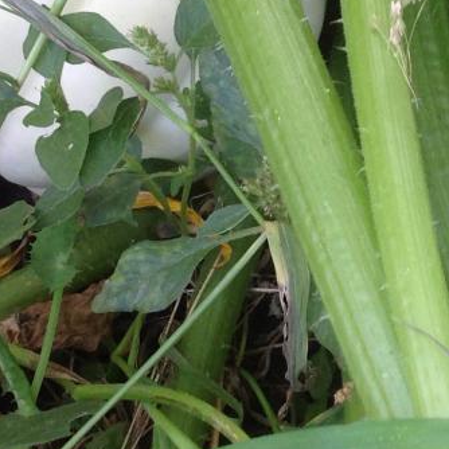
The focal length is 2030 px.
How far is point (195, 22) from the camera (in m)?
0.543
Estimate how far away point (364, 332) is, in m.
0.468
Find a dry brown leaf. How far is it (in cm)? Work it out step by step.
Position in the image: (69, 323)
Opposite edges: (2, 331), (110, 317)
Apparent span = √((110 − 2)² + (331 − 317)²) = 109 px
True span ≈ 3.4 cm
Depth = focal length × true span ÷ apparent span = 2030 × 3.4 ÷ 109 = 63.3 cm
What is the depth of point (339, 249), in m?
0.480
